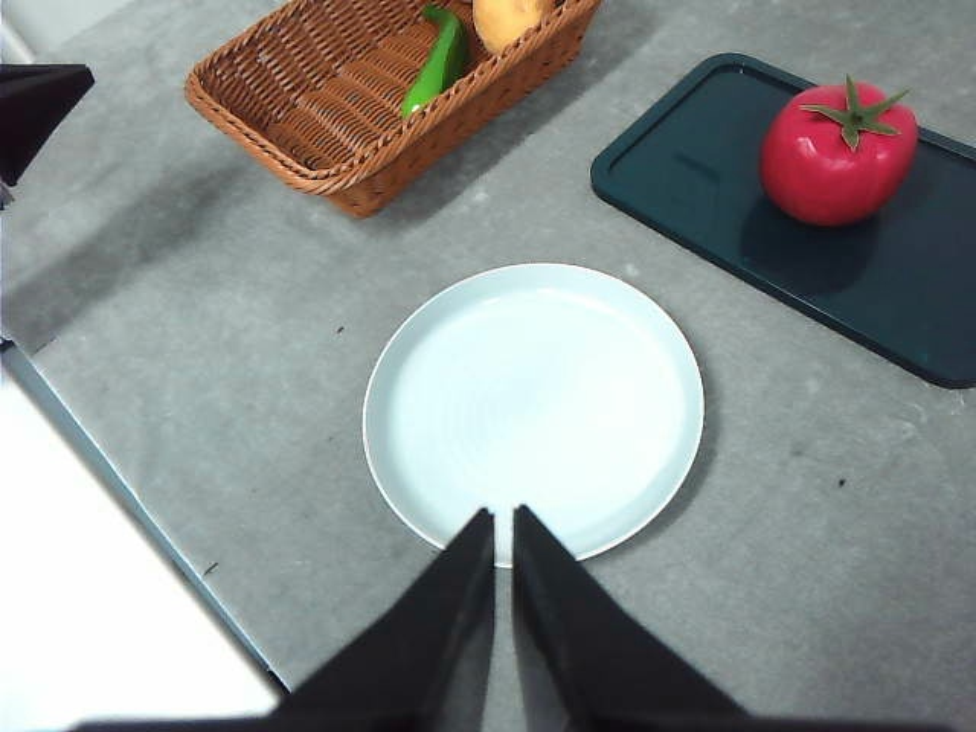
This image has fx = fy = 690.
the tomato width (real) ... 7.6 cm
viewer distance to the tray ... 38.6 cm
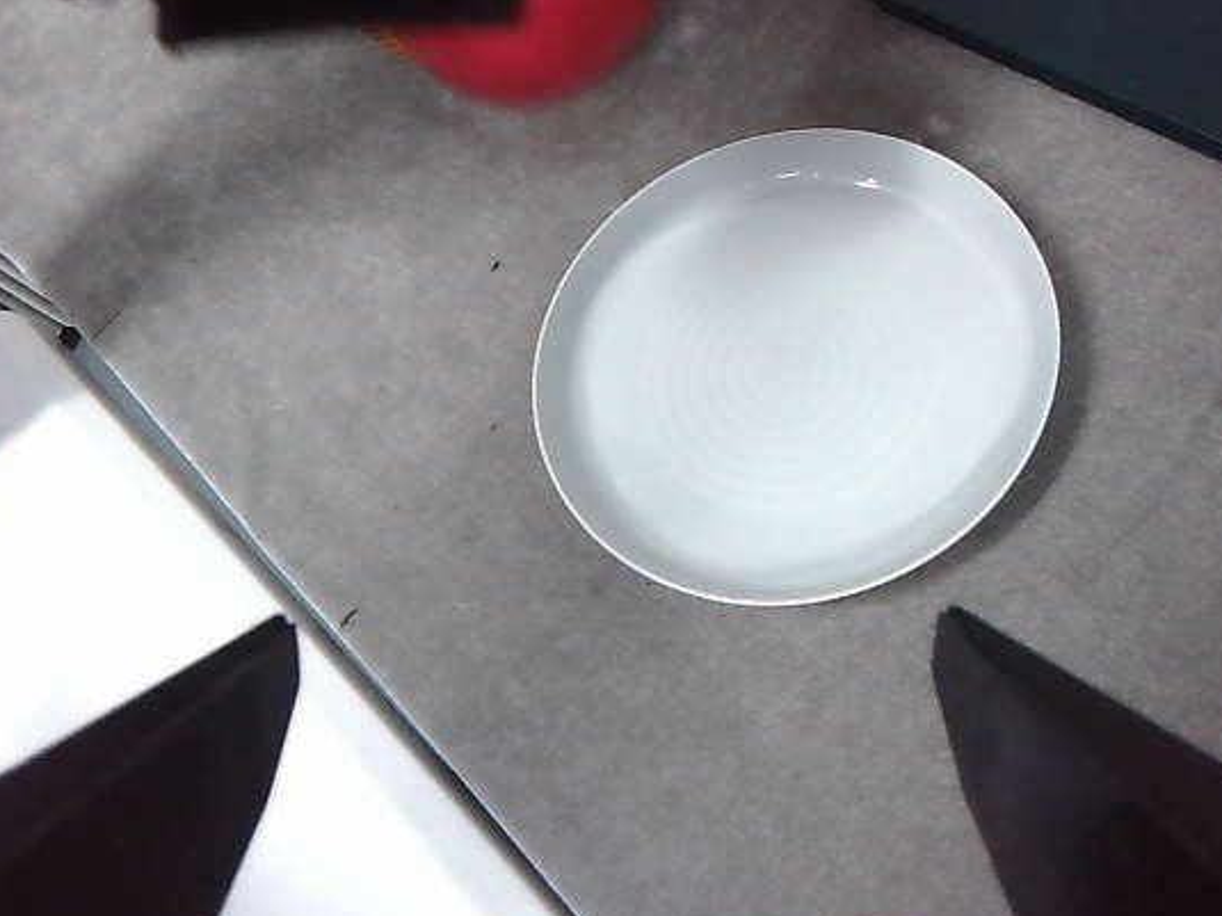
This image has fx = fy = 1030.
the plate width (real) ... 18.6 cm
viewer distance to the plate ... 37.4 cm
